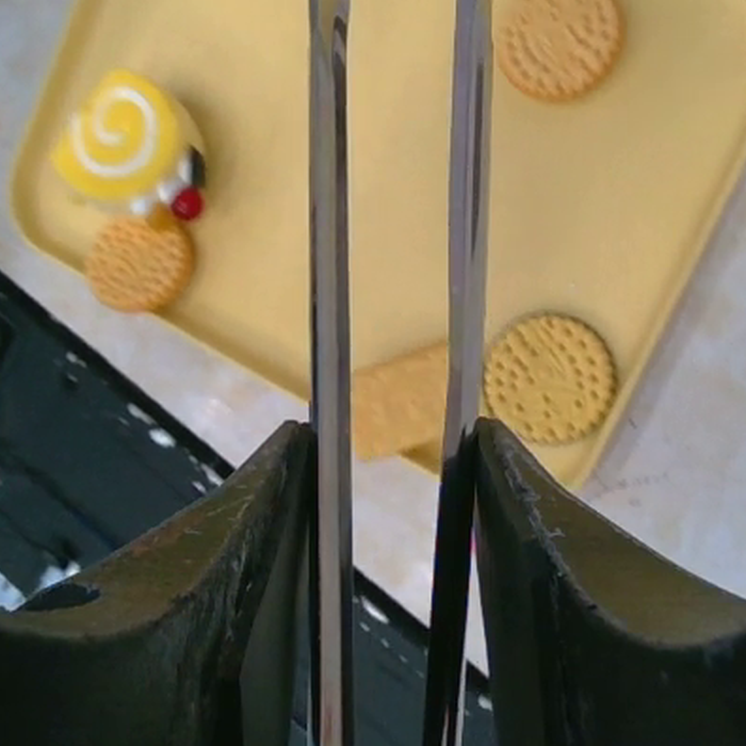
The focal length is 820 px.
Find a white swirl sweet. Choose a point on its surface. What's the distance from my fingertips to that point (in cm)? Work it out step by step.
Where the fingertips would meet: pixel (395, 435), depth ≈ 14.9 cm
White swirl sweet: pixel (119, 98), depth ≈ 34.2 cm
Ahead = object depth - fingertip depth = 34.2 - 14.9 = 19.3 cm
Right of the fingertips ≈ -12.1 cm
Down from the fingertips ≈ -11.4 cm
Distance = sqrt(ahead^2 + right^2 + down^2) = sqrt(19.3^2 + (-12.1)^2 + (-11.4)^2) = 25.5 cm
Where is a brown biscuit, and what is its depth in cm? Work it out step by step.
Location: (564, 34)
Edge pixels: (510, 12), (613, 63)
Size in the image = sqrt((613 - 510)^2 + (63 - 12)^2) = 115 px
True size ≈ 4.6 cm
Distance from the camera = focal length * true size / size in the image = 820 * 4.6 / 115 = 32.8 cm
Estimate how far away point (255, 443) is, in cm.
36.4
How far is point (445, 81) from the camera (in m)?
0.33
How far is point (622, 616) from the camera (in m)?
0.07
